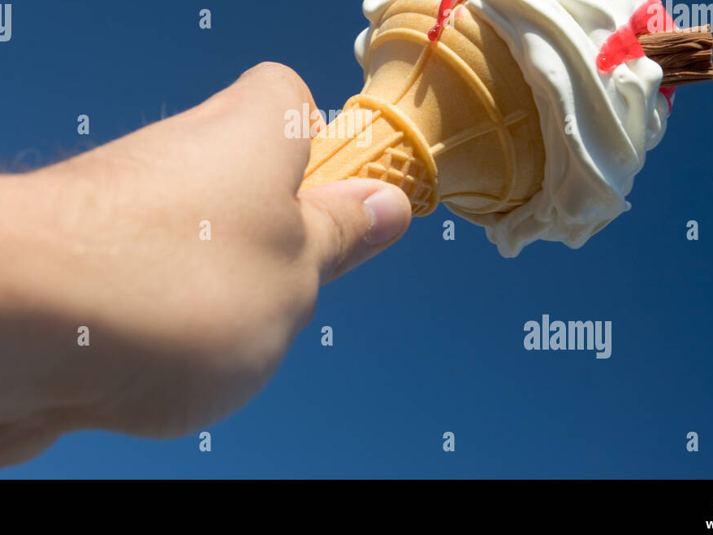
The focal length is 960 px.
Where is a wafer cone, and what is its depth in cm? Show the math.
Location: (437, 116)
Edges: (365, 84), (542, 163)
Span in pixels = √((542 - 365)² + (163 - 84)²) = 194 px
Real span ≈ 4.6 cm
Depth = focal length × real span / span in pixels = 960 × 4.6 / 194 = 22.8 cm
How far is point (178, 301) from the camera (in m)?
0.119
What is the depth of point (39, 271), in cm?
10.9
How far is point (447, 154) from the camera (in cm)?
23.1
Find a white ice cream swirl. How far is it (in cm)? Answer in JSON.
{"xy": [557, 76], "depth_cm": 22.1}
